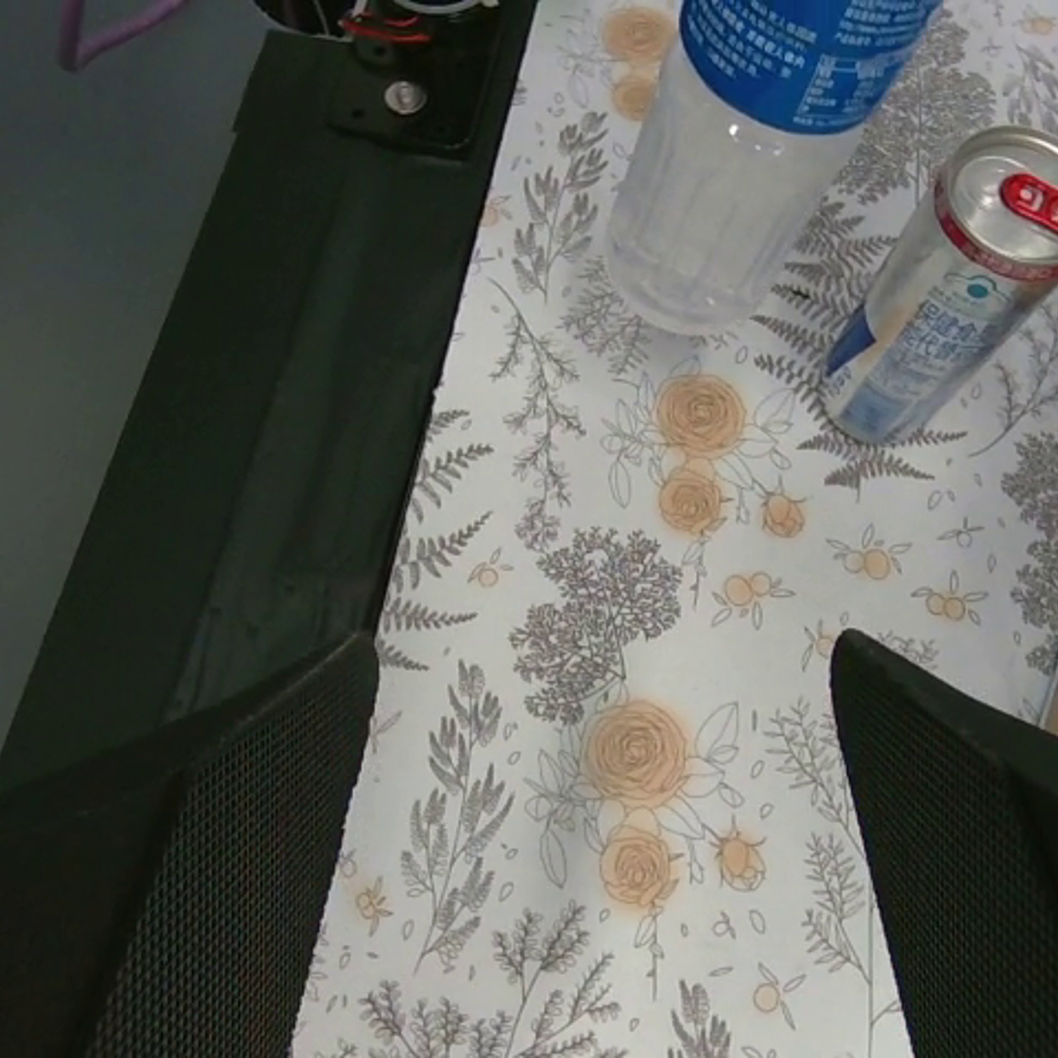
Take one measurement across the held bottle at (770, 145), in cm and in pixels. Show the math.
True size ≈ 6.0 cm
Opposite edges: (659, 79), (831, 182)
Size in pixels = √((831 - 659)² + (182 - 79)²) = 200 px
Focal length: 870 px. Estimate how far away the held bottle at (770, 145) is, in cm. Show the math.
Distance = focal length × true size / size in pixels = 870 × 6.0 / 200 = 26.1 cm
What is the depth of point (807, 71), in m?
0.218
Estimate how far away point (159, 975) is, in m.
0.079
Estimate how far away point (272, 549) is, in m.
0.347
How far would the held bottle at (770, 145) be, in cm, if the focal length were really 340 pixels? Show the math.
Distance = focal length × true size / size in pixels = 340 × 6.0 / 200 = 10.2 cm
